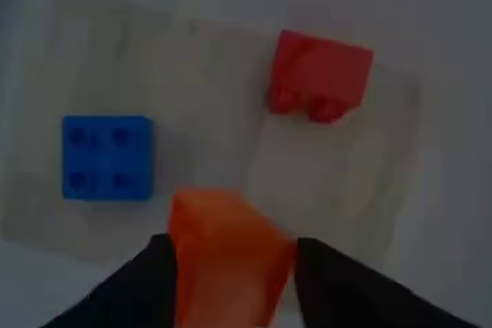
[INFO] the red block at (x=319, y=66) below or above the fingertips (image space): above
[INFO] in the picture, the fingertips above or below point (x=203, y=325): above
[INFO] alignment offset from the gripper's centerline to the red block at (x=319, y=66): 2.8 cm to the right, then 4.1 cm up
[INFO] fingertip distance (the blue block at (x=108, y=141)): 7.6 cm
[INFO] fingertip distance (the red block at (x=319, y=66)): 7.2 cm
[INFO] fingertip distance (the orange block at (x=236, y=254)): 0.7 cm
